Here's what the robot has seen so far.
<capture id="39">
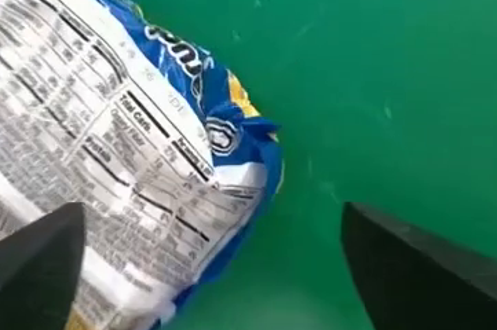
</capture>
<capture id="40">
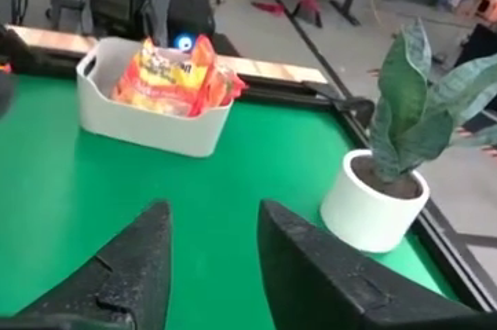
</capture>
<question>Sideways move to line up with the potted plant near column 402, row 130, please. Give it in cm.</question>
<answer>19.5 centimeters right.</answer>
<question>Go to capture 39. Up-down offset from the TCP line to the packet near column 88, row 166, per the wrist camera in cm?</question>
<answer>0.7 centimeters up.</answer>
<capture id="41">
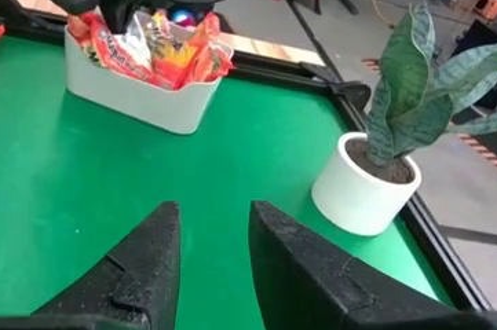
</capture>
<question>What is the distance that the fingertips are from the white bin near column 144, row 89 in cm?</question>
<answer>44.3 centimeters.</answer>
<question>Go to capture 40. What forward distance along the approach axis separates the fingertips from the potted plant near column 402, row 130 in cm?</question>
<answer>31.0 centimeters.</answer>
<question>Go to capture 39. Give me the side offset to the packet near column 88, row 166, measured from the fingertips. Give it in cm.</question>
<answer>3.7 centimeters left.</answer>
